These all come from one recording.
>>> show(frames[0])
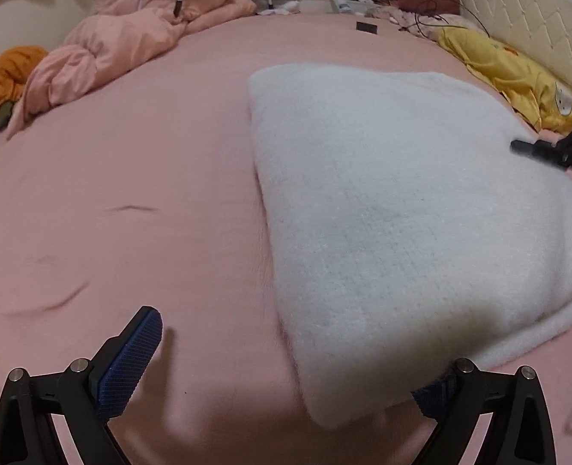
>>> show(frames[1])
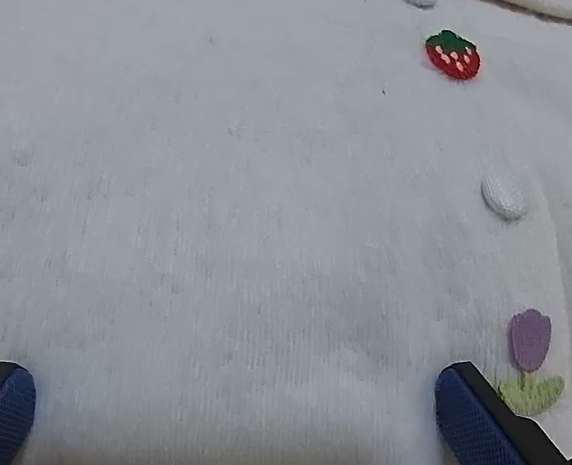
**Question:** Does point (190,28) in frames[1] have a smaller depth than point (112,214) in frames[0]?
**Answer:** yes

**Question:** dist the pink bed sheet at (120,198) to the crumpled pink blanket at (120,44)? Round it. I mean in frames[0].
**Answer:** about 46 cm

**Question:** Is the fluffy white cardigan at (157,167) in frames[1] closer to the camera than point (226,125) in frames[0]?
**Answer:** yes

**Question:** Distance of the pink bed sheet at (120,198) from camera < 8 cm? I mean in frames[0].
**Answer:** no

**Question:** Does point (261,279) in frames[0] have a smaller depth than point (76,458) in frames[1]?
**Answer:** no

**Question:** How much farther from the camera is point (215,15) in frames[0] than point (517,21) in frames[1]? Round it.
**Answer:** 56 cm

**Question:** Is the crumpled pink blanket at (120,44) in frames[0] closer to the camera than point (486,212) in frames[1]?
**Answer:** no

